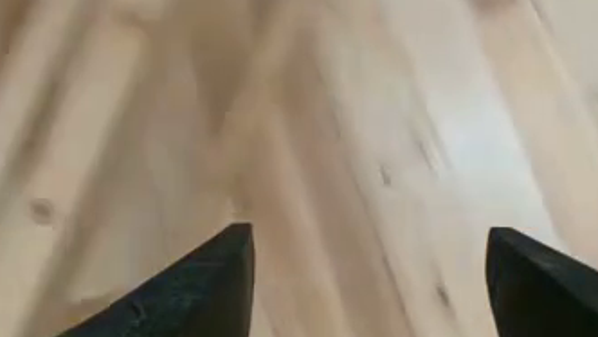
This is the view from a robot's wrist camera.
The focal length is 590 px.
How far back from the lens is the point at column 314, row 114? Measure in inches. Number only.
14.5
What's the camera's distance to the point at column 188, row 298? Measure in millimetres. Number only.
77
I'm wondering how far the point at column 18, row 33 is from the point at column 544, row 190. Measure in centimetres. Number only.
28.6
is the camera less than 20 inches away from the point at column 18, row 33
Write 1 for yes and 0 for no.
1
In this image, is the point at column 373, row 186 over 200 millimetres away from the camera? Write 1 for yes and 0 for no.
1
